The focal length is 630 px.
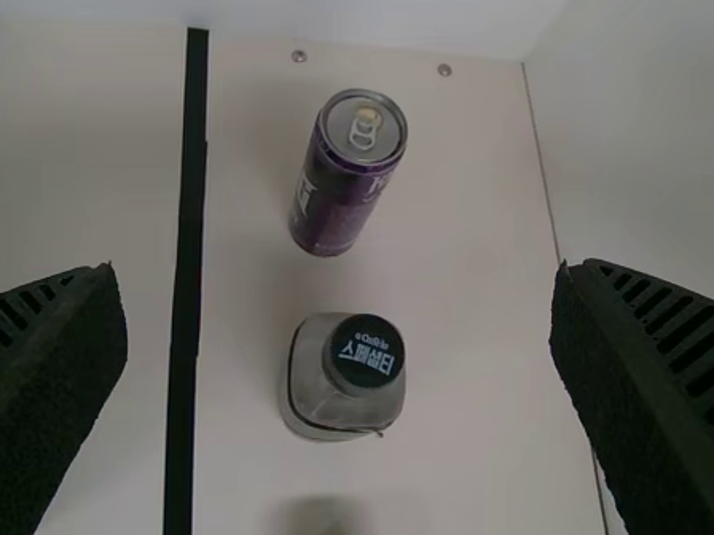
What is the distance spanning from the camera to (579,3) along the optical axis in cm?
51.9

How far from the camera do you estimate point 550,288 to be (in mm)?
529

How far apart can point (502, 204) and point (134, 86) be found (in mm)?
330

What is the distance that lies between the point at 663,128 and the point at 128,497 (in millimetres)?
440

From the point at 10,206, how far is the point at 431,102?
0.358 meters

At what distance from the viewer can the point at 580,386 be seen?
3.99 inches

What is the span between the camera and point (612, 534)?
0.473 m

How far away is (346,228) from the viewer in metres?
0.451

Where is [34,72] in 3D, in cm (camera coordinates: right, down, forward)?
(-26.0, -15.7, 50.5)

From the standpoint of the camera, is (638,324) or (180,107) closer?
(638,324)

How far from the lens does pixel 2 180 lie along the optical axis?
471 millimetres

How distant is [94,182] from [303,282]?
177 mm

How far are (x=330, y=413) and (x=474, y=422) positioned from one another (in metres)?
0.184

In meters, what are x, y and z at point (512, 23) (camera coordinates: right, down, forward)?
(0.144, -0.226, 0.563)

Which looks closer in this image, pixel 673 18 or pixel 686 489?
pixel 686 489

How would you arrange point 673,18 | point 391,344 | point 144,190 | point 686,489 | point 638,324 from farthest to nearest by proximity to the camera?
1. point 144,190
2. point 673,18
3. point 391,344
4. point 638,324
5. point 686,489

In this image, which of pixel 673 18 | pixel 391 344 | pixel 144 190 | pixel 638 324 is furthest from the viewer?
pixel 144 190

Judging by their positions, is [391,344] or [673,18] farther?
[673,18]

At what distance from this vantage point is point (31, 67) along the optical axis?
0.506 metres

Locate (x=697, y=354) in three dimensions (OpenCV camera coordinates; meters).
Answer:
(0.046, 0.012, 0.084)

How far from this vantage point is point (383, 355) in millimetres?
314

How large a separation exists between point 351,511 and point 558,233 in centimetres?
29.4

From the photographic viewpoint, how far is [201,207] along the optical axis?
0.496 metres
